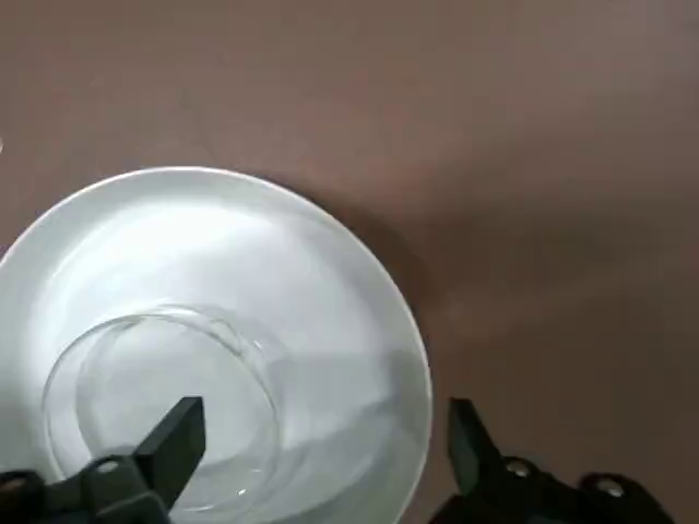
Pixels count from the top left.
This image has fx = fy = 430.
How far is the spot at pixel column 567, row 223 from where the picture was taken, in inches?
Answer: 6.5 in
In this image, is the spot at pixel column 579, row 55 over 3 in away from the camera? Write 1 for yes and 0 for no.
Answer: 1
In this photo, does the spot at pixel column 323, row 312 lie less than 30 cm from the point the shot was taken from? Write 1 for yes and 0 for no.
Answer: 1
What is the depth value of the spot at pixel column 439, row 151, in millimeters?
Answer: 163 mm
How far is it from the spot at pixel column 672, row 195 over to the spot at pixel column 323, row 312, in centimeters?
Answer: 14.2 cm
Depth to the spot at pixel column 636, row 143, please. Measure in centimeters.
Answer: 16.0 cm
